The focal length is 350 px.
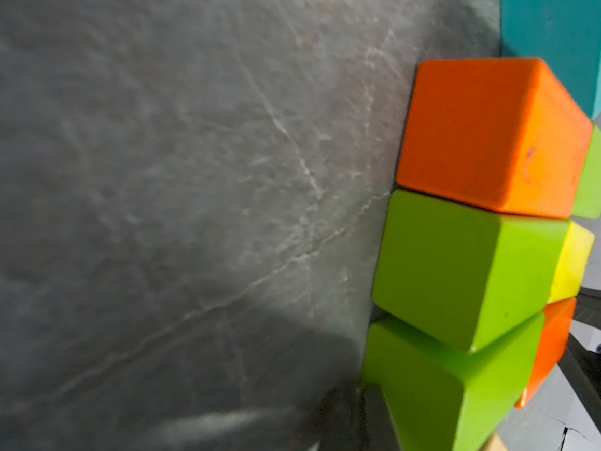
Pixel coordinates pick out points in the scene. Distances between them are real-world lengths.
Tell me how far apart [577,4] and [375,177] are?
0.07 metres

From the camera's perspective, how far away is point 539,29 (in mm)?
94

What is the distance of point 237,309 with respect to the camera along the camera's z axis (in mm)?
69

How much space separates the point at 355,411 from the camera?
0.277ft

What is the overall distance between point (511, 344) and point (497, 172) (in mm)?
51

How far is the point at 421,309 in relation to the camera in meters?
0.08

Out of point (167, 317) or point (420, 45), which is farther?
point (420, 45)

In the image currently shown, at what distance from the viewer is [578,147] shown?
3.45 inches

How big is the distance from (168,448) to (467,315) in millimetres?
64

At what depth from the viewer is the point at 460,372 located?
79 mm

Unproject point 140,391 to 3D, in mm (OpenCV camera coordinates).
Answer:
(-25, 25, 62)

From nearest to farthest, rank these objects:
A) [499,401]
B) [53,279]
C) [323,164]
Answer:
[53,279], [323,164], [499,401]

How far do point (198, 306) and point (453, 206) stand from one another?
0.06m

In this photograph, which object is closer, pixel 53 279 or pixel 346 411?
pixel 53 279

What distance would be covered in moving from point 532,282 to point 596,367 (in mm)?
117

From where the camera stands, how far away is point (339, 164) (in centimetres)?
7.6

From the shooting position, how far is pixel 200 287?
64 mm

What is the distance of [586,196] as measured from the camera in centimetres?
11.3

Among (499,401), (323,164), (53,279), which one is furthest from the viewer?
(499,401)

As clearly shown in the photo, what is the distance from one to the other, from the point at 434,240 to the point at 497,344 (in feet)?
0.12

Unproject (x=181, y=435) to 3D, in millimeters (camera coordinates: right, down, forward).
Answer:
(-21, 36, 69)

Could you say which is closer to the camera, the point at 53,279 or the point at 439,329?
the point at 53,279

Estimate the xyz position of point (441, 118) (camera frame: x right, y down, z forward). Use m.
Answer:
(0.033, -0.024, 0.078)
